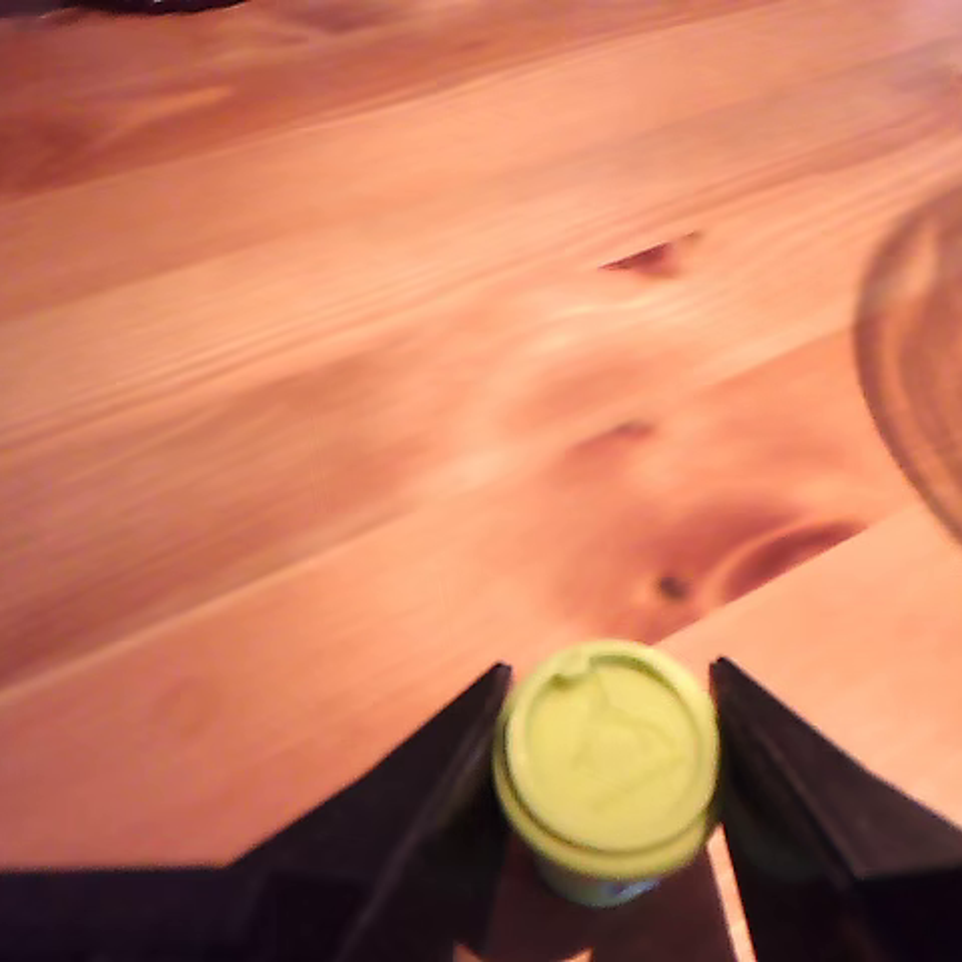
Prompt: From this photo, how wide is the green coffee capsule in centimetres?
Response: 2.9

